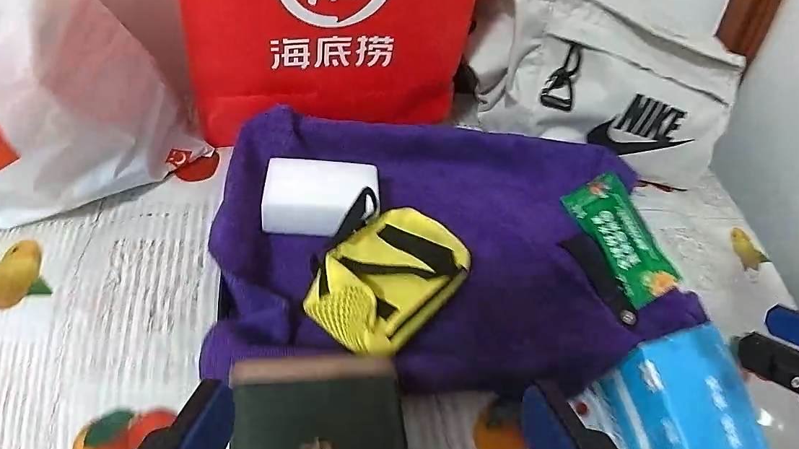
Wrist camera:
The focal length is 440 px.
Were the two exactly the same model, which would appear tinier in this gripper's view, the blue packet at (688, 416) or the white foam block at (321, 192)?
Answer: the white foam block
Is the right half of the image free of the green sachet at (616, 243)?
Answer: no
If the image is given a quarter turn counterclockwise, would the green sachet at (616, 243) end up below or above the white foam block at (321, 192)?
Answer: above
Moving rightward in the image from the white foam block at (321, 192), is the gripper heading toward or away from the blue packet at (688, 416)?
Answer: toward
